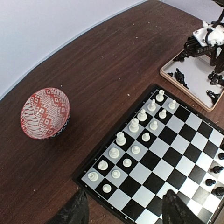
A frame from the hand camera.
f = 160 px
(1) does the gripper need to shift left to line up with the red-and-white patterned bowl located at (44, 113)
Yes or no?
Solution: yes
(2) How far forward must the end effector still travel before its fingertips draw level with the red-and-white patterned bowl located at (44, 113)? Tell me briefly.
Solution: Estimated 0.248m.
